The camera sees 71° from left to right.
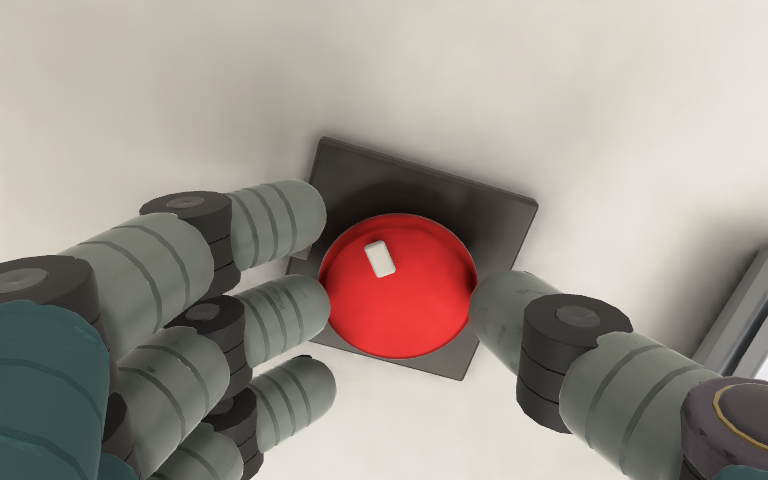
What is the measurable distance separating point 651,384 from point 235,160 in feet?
0.546

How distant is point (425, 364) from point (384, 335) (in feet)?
0.128

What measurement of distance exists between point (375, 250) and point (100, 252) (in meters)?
0.097

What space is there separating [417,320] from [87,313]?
0.129m

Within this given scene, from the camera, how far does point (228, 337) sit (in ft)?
0.545

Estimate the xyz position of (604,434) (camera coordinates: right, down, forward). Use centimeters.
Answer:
(5.7, 5.0, 13.8)

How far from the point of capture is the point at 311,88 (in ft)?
0.677

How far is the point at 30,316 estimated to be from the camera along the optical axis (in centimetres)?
9.7

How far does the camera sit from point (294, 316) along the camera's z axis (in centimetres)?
18.5

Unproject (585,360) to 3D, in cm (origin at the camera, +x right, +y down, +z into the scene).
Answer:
(5.5, 3.3, 14.7)

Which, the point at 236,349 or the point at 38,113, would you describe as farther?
the point at 38,113

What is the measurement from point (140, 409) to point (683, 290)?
0.218 m

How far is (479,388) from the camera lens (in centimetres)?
25.9

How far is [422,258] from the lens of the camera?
0.204 m

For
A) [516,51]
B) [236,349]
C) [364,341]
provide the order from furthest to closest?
1. [364,341]
2. [516,51]
3. [236,349]

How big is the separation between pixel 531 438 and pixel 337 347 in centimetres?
11.0

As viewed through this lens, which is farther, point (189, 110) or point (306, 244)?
point (189, 110)

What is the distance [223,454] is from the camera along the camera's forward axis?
0.563 feet

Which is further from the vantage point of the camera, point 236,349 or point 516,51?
point 516,51

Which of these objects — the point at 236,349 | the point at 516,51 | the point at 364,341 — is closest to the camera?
the point at 236,349

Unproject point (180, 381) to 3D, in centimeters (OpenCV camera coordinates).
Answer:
(-5.5, 3.8, 14.7)

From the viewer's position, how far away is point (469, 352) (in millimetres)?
244

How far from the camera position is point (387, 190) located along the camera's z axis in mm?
215
